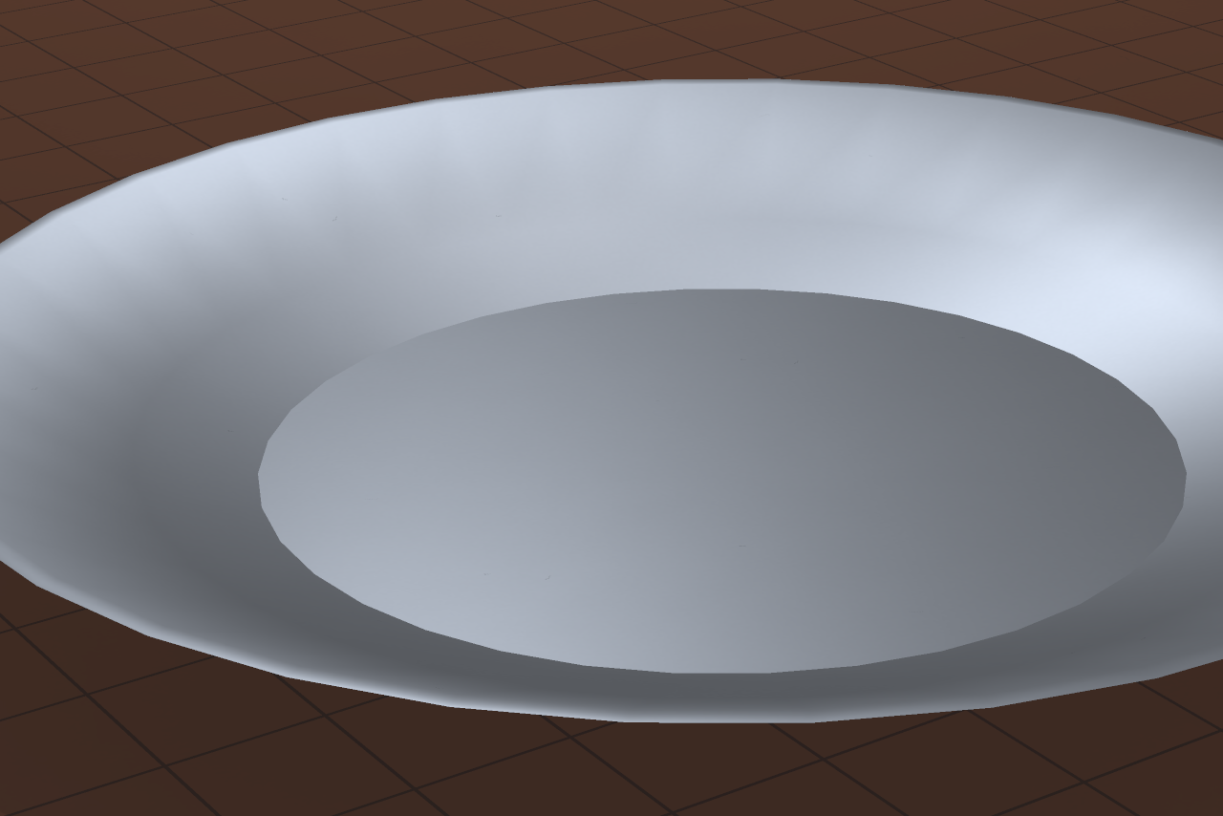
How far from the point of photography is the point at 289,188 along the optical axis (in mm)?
548

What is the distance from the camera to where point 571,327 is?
530mm

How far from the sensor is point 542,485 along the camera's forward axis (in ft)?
1.55

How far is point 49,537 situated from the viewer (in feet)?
1.39

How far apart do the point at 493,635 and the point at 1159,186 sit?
0.551ft

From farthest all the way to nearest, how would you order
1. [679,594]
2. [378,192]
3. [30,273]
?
[378,192]
[30,273]
[679,594]

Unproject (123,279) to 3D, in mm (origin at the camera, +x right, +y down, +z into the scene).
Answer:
(-77, -20, 514)

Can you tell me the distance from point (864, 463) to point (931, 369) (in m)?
0.04

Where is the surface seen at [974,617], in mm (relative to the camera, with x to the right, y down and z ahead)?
(48, 28, 433)

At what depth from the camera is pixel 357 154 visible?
558mm

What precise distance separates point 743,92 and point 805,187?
2.6cm

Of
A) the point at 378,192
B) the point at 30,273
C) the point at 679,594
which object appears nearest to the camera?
the point at 679,594

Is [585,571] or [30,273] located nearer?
[585,571]

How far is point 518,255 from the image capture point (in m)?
0.55

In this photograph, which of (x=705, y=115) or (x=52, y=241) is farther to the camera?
(x=705, y=115)

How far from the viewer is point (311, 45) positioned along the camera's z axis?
0.69 meters

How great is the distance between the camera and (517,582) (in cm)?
44.5

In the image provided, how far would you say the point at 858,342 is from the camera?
1.712ft

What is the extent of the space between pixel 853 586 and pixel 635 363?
0.08 meters

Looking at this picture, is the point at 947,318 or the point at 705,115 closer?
the point at 947,318

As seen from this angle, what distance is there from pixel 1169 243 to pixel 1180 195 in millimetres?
12

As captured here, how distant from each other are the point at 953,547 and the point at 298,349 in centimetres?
11.9

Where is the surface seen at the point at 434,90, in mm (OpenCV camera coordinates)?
(-36, -64, 658)
